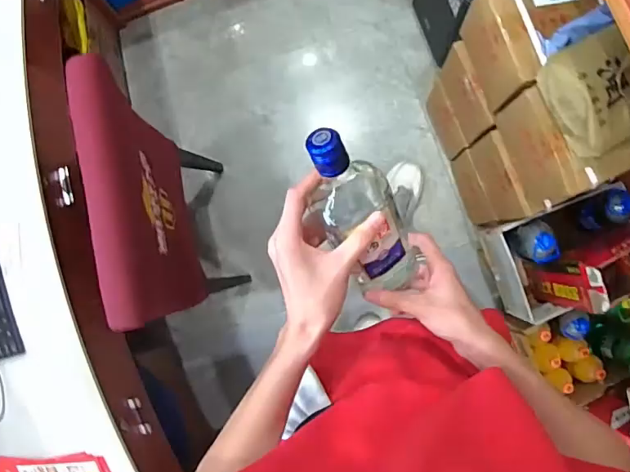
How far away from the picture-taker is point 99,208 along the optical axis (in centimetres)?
69.2

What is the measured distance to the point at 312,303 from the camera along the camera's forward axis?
44.5cm

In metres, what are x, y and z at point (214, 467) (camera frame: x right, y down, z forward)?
(-0.109, 0.238, 0.469)

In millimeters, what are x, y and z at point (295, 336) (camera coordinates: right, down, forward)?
(-20, 92, 452)

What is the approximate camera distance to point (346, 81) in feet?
5.17

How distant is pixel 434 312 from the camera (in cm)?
50.5

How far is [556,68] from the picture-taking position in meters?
0.78

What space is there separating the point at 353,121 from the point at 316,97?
14.2 centimetres

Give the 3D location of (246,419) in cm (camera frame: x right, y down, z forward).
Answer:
(-7.1, 18.0, 46.5)

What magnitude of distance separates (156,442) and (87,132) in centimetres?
61.0

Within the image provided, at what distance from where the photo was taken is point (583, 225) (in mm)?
1173

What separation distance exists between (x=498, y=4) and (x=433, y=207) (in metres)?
0.77

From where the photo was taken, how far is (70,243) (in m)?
0.91

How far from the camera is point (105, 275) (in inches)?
27.06

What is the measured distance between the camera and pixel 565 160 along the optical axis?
0.84 metres
